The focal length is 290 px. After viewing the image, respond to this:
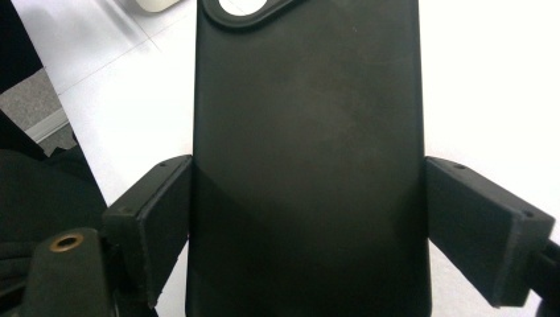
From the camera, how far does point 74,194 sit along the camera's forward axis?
0.857 ft

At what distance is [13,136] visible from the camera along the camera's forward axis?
380mm

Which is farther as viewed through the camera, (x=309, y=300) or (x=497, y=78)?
(x=497, y=78)

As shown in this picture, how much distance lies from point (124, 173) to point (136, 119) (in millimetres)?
52

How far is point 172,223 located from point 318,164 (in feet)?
0.14

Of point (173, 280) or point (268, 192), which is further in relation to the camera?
point (173, 280)

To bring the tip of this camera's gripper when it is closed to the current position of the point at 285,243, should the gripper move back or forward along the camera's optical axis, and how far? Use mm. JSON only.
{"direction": "back", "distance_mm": 32}

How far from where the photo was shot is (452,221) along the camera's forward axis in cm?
7.4

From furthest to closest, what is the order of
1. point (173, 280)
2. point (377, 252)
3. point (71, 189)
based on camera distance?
point (71, 189) → point (173, 280) → point (377, 252)

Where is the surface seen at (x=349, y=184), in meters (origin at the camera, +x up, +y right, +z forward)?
(-0.007, 0.019, 0.079)

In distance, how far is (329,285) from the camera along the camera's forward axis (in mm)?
79

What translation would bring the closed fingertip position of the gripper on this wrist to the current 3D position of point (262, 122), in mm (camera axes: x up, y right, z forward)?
(17, -14, -31)

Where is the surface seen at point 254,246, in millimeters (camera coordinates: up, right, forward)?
(-25, -7, 81)

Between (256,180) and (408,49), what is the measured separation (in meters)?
0.06

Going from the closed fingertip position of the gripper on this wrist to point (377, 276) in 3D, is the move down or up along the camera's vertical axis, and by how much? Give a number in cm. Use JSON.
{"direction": "down", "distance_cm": 2.6}

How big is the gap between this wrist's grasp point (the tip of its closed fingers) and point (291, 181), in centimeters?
3.3

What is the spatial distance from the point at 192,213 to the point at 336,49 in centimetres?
6.3

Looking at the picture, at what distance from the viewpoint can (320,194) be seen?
0.08 metres

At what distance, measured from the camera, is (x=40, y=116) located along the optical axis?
1138mm

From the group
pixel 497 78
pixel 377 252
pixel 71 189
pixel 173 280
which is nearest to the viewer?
pixel 377 252

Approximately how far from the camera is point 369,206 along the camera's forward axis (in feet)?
0.26

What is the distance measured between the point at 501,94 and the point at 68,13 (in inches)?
17.93

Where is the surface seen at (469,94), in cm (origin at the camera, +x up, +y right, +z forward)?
(4.8, 14.4, 21.6)

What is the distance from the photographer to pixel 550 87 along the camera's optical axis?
209 mm

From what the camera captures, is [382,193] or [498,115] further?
[498,115]

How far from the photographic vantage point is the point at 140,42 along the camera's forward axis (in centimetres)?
30.0

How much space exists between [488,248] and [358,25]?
0.215 ft
